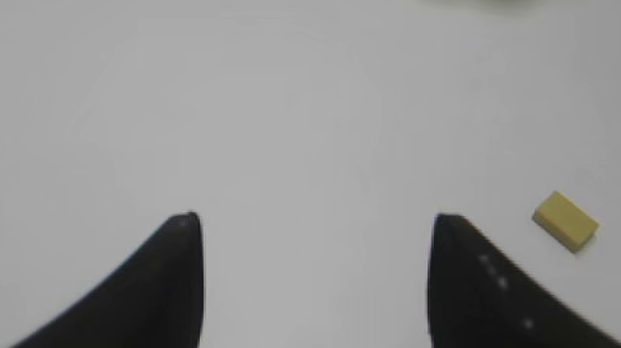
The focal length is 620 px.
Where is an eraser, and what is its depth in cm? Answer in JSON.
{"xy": [564, 221], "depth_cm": 38.0}
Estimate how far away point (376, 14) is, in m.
0.518
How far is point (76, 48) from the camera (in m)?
0.493
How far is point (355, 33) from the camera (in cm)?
50.3
